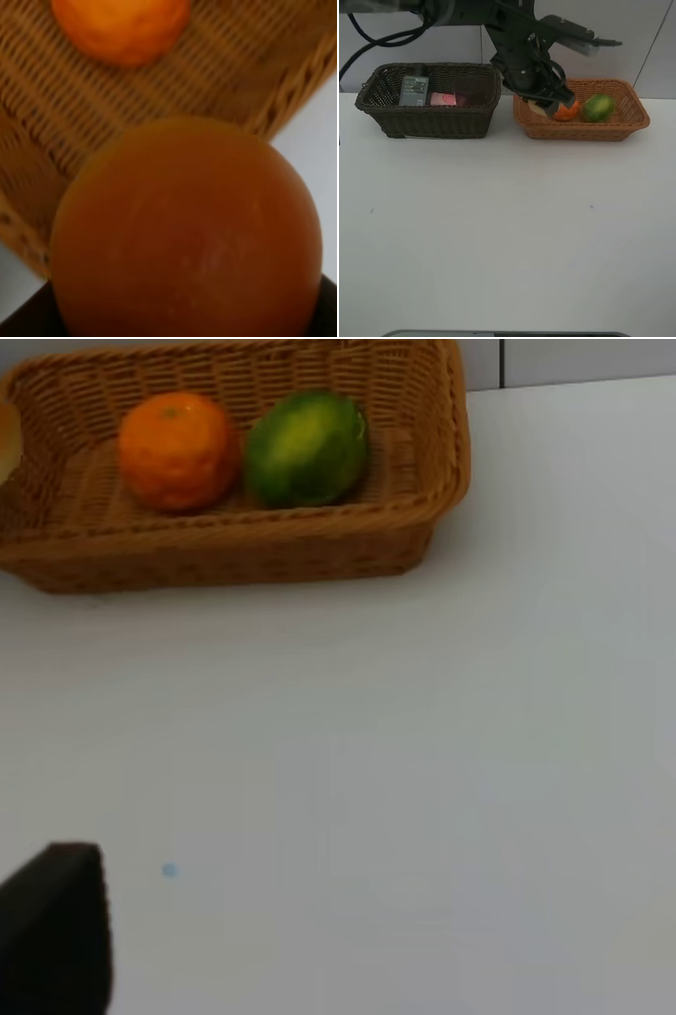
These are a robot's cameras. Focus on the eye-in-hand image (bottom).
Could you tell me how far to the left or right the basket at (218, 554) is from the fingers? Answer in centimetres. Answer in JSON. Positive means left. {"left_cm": 8.7}
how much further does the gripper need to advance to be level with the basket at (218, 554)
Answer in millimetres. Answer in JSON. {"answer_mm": 395}
